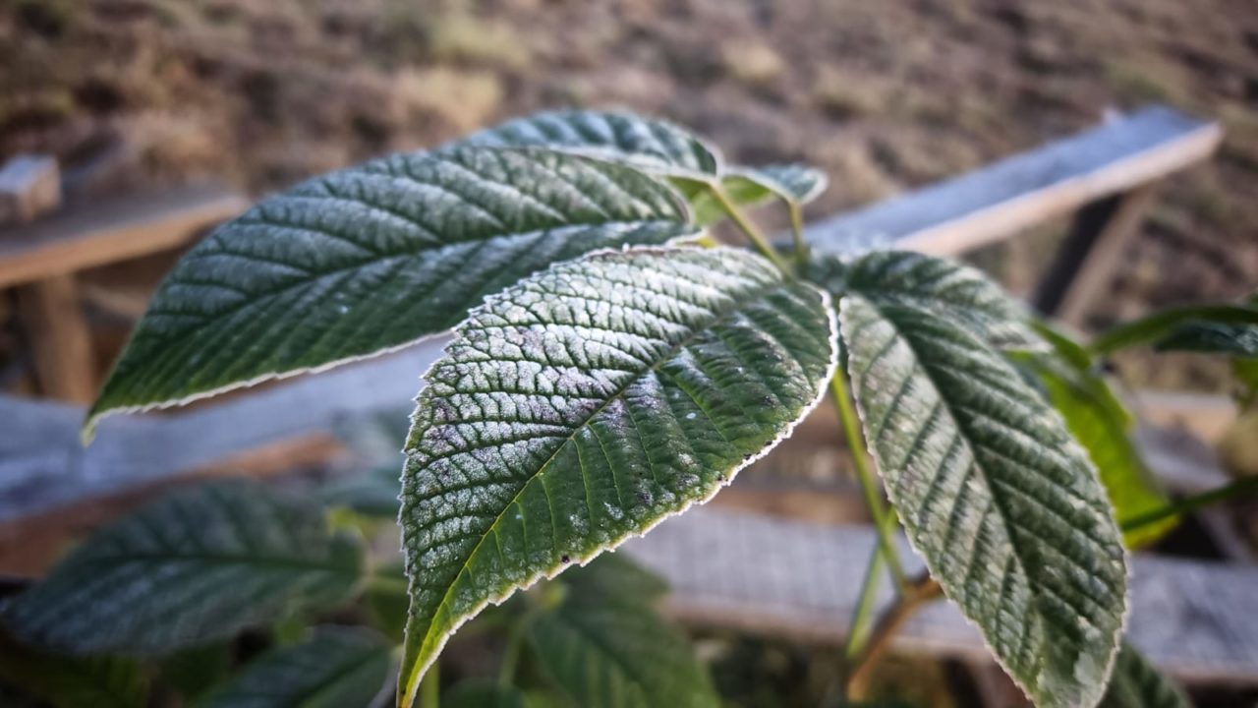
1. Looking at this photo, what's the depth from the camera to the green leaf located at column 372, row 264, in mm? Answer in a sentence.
It's roughly 183 mm from the lens.
